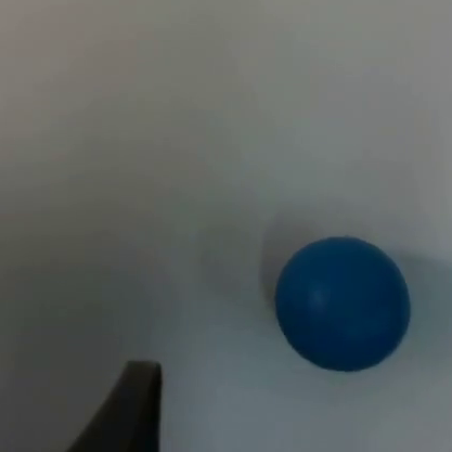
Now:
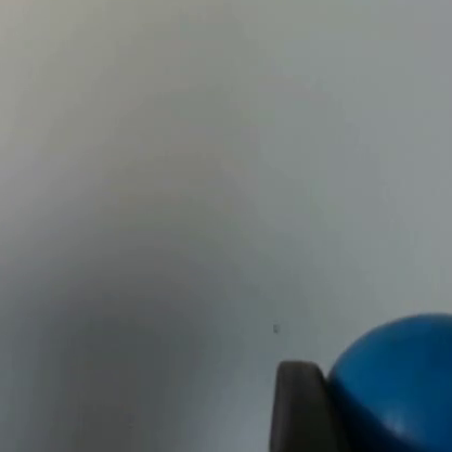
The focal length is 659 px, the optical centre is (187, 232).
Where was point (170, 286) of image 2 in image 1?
[185, 248]
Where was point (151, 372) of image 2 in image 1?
[156, 355]
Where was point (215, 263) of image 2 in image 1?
[245, 220]
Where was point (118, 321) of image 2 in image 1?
[115, 290]
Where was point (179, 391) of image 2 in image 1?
[191, 379]
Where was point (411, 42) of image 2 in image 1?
out of view
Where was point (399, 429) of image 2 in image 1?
moved
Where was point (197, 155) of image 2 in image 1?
[229, 73]
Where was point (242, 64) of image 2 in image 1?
out of view
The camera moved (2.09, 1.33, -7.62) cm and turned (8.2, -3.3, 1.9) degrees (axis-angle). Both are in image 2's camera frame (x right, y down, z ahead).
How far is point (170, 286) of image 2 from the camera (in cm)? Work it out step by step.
Same point in image 1: (185, 248)
Lens distortion: small
Corrected for the turn = (185, 248) rotated by (-8.2, 3.3, -1.9) degrees = (225, 343)
Shift in y = 343 − 286 = 57 px
Pixels from centre = 343 − 232 = 111 px
Depth = (focal length × move down − pixels from centre × move ahead) / shift = (659 × 1.33 − 111 × (-7.62)) / 57 = (876.47 − (-845.82)) / 57 = 1722.29 / 57 = 30.2 cm
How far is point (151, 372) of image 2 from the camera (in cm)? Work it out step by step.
Same point in image 1: (156, 355)
Lens distortion: small
Corrected for the turn = (156, 355) rotated by (-8.2, 3.3, -1.9) degrees = (199, 456)
Shift in y = 456 − 372 = 84 px
Pixels from centre = 456 − 232 = 224 px
Depth = (focal length × move down − pixels from centre × move ahead) / shift = (659 × 1.33 − 224 × (-7.62)) / 84 = (876.47 − (-1706.88)) / 84 = 2583.35 / 84 = 30.8 cm
